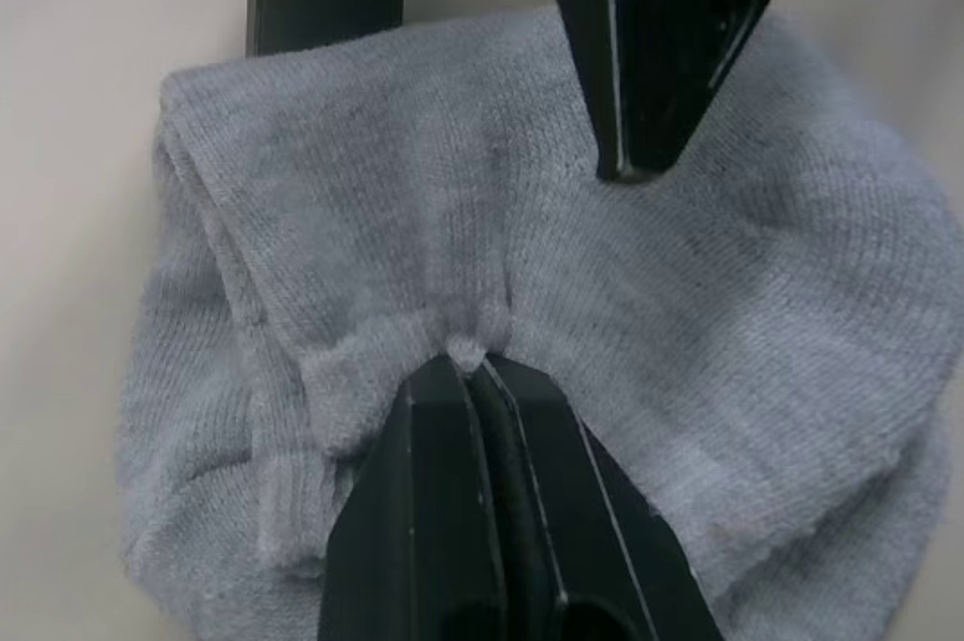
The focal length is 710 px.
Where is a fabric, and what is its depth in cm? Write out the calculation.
Position in the image: (382, 204)
Edges: (142, 321), (936, 402)
Size in pixels = √((936 − 142)² + (402 − 321)²) = 798 px
Real size ≈ 11.1 cm
Distance = focal length × real size ÷ size in pixels = 710 × 11.1 ÷ 798 = 9.9 cm
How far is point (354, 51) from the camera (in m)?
0.112
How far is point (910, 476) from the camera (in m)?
0.086
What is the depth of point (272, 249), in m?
0.102
